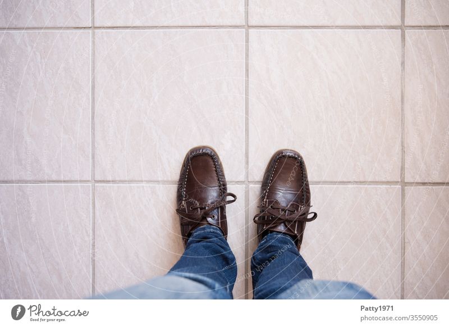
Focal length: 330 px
Work out how far the right brown shoe at 285,196 is from the camera's viewpoint. [centimetres]
=> 67.4
Is point 161,225 out past 100 cm from the camera?
=> No.
how far away is point 279,100 from the camera in this shot
[centimetres]
=> 67.0
Point 244,190 — depth in centimetres?
=> 68.0
Tell me the distance from the viewpoint to point 102,55. [centimetres]
=> 67.5
How long would a straight line from point 244,190 to the right brown shoe at 285,196 be in centimetres?
=> 8.4
